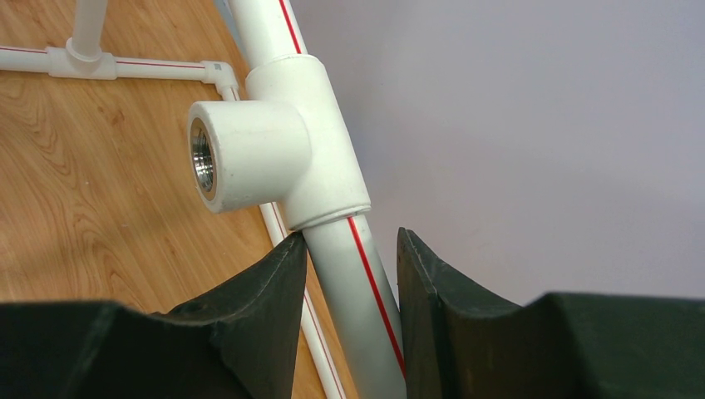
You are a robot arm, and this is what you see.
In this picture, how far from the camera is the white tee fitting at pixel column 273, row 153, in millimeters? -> It's 114mm away.
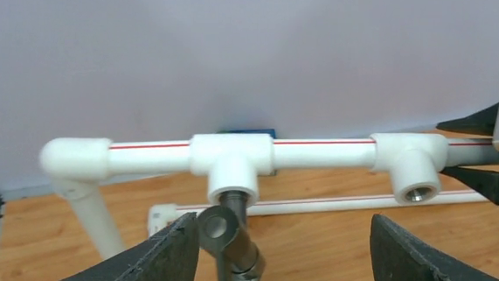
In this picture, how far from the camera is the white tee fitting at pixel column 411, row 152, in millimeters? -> It's 310mm away.
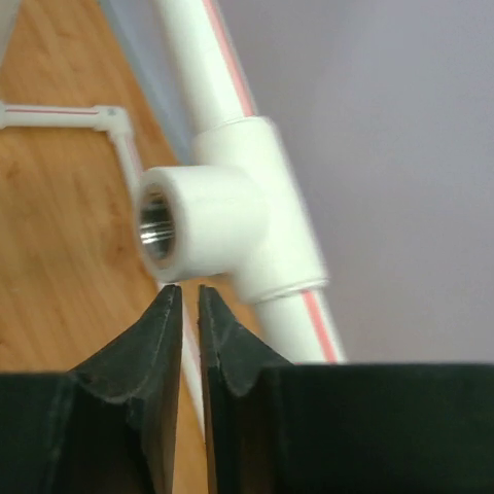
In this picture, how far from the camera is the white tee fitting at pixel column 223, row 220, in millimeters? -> It's 135mm away.
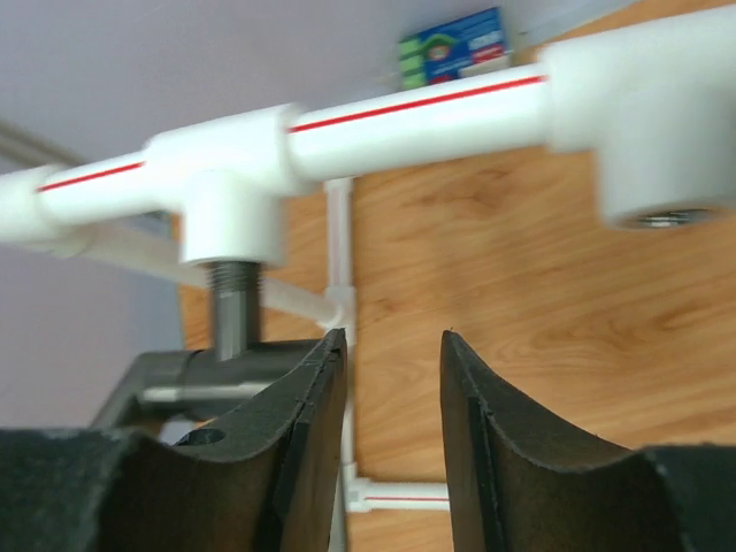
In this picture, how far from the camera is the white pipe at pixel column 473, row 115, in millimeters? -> It's 153mm away.
